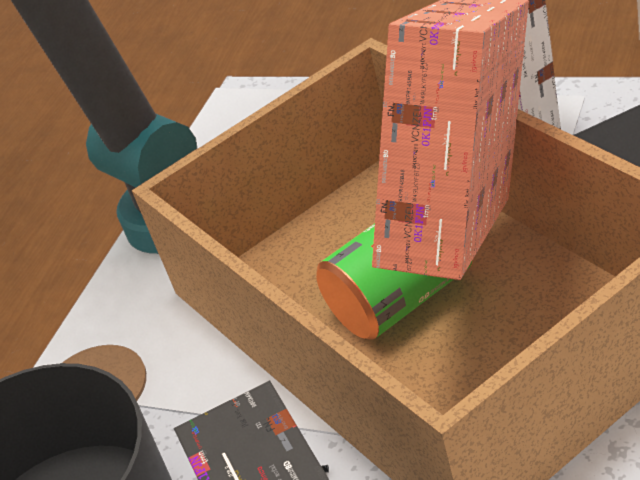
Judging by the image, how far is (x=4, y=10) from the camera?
2.921 meters

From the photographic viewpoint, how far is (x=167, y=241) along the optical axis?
3.280 feet

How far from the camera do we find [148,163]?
1.055 meters

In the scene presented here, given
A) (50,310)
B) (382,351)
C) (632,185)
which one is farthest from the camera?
(50,310)

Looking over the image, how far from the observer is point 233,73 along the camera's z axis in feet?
8.135

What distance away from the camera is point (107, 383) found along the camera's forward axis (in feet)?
2.933

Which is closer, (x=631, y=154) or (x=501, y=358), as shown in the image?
(x=501, y=358)

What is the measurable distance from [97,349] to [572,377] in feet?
1.400

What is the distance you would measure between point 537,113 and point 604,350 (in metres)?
0.320

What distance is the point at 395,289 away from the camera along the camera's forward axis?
939mm

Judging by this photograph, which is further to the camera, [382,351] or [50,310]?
[50,310]

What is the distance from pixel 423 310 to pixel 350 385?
176 millimetres

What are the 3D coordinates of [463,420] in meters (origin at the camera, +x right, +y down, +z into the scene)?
(0.088, 0.111, 0.748)

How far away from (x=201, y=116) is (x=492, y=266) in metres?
0.408

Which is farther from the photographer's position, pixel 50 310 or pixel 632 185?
pixel 50 310

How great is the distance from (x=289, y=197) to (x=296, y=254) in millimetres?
56

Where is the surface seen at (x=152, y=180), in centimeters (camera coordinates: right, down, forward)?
(-13.8, -4.9, 100.4)

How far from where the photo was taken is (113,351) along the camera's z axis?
1.034m

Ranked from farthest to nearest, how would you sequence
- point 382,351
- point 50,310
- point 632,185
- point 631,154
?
1. point 50,310
2. point 631,154
3. point 382,351
4. point 632,185

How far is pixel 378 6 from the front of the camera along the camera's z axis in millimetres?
2545

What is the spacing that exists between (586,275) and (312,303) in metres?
0.226

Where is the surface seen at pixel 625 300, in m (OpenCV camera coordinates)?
(0.201, 0.040, 0.805)

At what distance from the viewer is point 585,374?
814 mm
